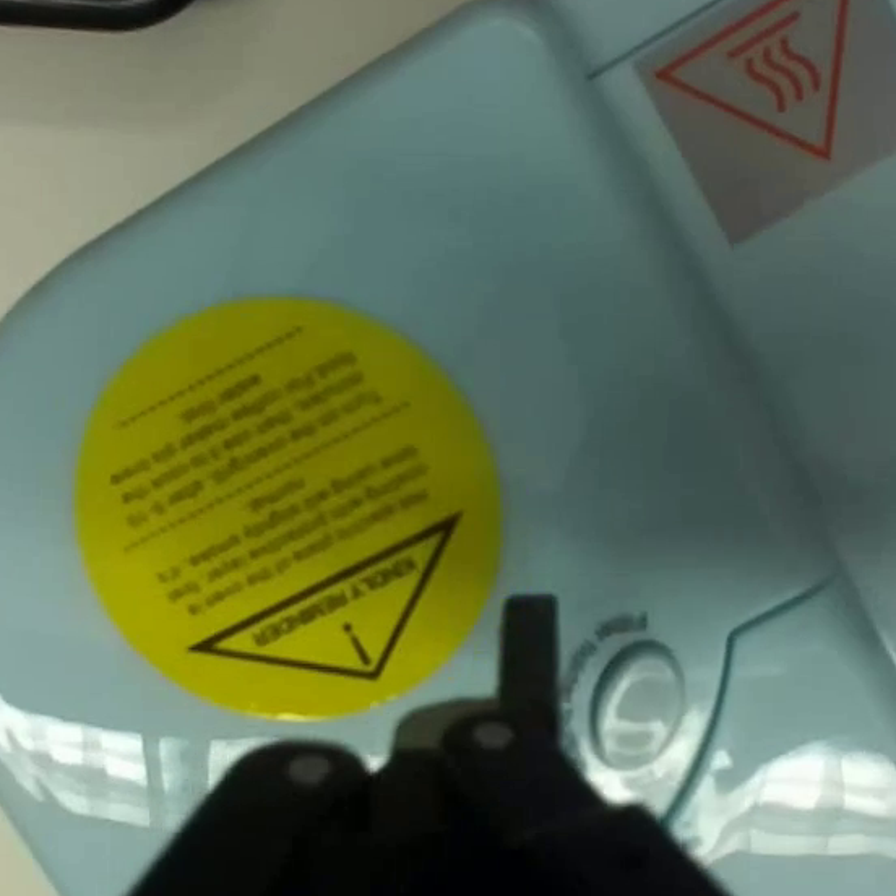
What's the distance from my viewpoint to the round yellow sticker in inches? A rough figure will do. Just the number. 7
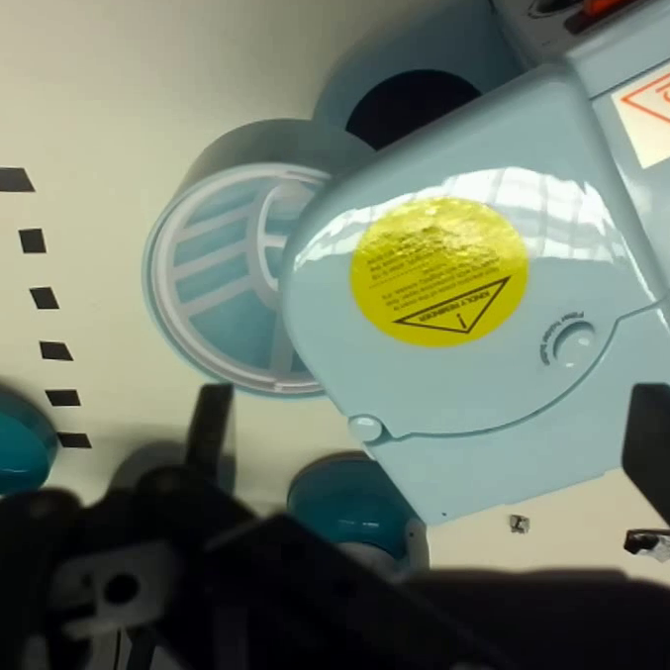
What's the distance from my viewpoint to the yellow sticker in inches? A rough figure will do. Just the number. 11
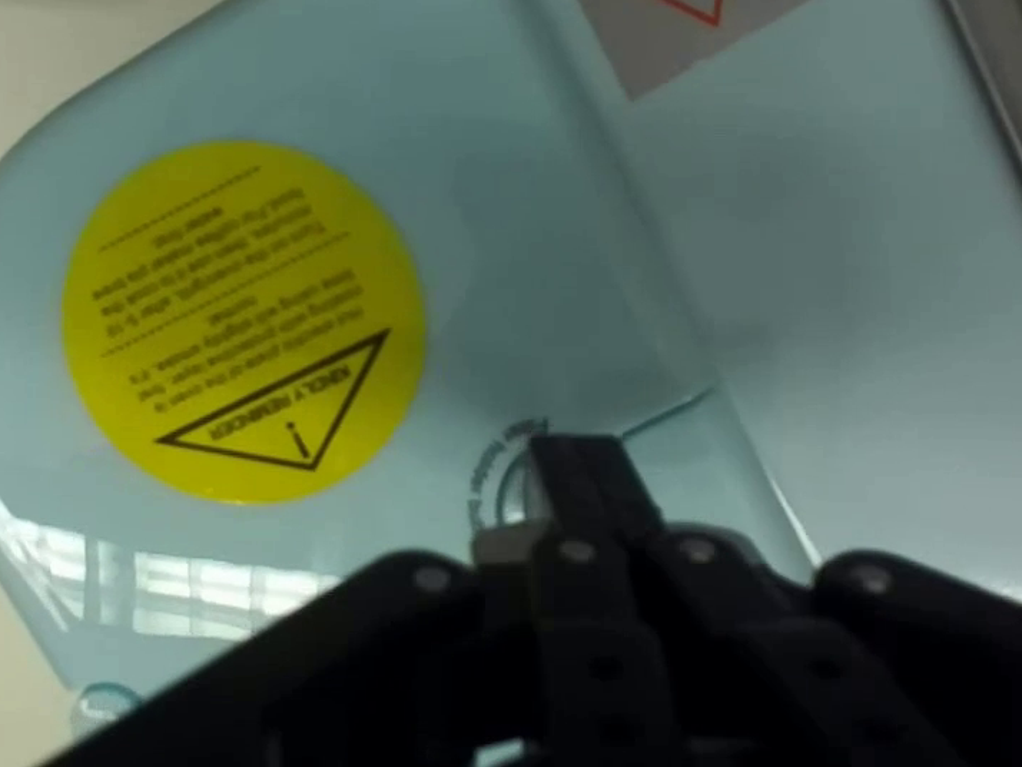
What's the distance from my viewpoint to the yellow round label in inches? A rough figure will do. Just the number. 7
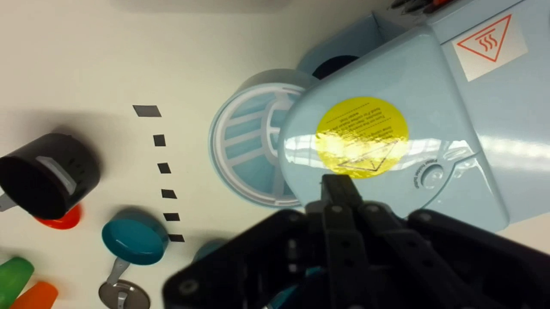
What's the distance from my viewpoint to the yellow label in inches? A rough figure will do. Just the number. 9
